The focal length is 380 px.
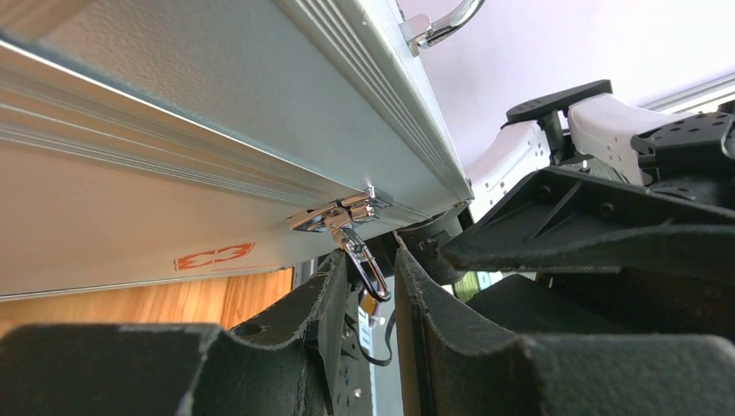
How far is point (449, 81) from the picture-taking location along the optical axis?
600mm

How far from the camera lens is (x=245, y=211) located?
0.128 metres

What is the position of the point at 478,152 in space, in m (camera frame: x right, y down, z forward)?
(0.193, -0.111, 0.697)

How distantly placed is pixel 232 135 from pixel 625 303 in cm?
18.3

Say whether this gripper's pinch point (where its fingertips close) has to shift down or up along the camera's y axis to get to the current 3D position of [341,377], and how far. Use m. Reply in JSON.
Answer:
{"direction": "down", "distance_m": 0.130}

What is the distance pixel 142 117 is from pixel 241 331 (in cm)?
4.4

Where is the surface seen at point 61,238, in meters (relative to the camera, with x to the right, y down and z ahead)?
(-0.089, 0.008, 0.105)

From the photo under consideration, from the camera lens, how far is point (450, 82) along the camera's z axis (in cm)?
60.2

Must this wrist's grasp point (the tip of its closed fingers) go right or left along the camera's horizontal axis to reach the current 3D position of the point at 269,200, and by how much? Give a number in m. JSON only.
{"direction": "left", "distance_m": 0.033}

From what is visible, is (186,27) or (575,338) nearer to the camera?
(575,338)

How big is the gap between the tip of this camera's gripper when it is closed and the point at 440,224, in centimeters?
18.8

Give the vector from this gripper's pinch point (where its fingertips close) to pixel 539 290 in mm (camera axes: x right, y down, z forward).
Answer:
(85, 23, 40)

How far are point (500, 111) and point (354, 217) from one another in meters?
0.570

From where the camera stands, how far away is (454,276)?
0.341 m

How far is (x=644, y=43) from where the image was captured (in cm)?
56.1

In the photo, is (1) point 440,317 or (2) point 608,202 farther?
(2) point 608,202

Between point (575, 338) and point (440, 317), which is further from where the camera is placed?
point (440, 317)

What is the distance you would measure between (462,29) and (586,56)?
206 millimetres

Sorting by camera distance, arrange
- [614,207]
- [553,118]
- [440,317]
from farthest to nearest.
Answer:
[553,118], [614,207], [440,317]

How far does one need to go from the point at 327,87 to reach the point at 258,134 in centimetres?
2.1

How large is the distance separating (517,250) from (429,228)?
0.173 m

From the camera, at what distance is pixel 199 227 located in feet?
0.422

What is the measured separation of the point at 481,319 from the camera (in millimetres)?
82

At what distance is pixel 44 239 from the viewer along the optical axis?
0.103 m

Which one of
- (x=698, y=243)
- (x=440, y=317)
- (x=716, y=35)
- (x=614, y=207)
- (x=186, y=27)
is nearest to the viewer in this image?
(x=186, y=27)

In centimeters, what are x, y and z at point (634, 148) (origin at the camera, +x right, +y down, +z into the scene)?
(22.0, -5.3, 31.3)

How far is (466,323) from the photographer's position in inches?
3.03
